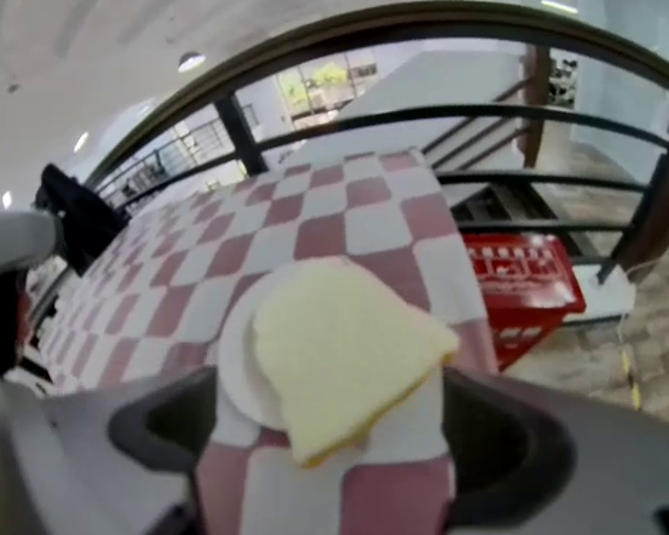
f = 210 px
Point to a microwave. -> not found
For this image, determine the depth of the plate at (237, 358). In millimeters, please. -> about 157 mm
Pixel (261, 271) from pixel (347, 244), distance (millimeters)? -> about 102 mm
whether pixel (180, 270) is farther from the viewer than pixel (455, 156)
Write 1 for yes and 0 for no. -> 0
